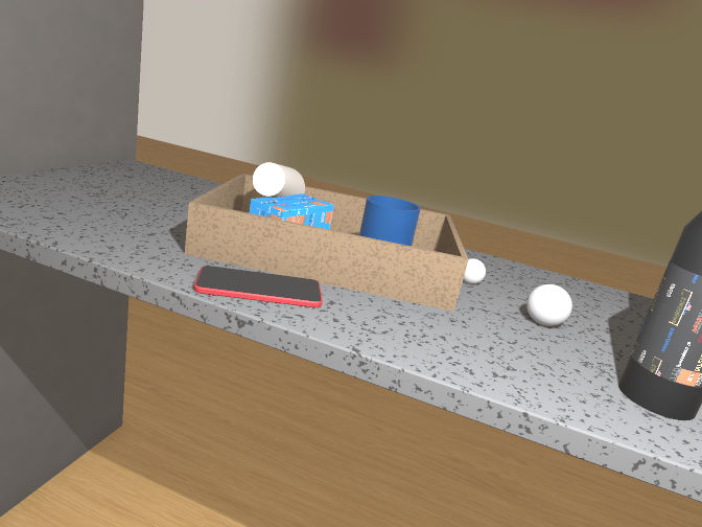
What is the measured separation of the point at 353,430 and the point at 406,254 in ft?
3.73

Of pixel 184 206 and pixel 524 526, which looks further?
pixel 524 526

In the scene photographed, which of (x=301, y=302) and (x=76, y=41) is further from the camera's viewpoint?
(x=76, y=41)

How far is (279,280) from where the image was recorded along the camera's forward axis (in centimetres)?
67.6

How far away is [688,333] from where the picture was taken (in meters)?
0.53

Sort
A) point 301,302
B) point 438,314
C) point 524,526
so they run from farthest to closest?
1. point 524,526
2. point 438,314
3. point 301,302

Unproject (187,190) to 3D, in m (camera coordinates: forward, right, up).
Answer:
(1.049, -0.333, 0.148)

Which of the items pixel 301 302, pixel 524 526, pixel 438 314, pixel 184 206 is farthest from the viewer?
pixel 524 526

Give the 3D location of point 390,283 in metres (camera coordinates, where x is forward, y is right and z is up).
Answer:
(0.709, 0.053, -0.027)

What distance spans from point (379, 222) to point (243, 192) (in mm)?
335

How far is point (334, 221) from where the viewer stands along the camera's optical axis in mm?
948

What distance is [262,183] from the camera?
77.5 cm

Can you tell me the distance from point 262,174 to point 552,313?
448 mm

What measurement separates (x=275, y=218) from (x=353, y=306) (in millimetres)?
176

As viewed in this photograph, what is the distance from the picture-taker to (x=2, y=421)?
3.508 feet

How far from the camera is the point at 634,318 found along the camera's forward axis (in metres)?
0.83

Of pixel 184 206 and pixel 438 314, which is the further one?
pixel 184 206

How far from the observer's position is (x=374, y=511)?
1.38m

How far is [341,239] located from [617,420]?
0.37 meters

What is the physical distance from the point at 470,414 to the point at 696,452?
0.671 feet

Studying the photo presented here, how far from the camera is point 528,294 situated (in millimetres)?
841

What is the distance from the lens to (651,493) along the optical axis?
5.563 feet

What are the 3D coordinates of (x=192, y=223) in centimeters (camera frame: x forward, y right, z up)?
(70.5, -21.7, 5.5)
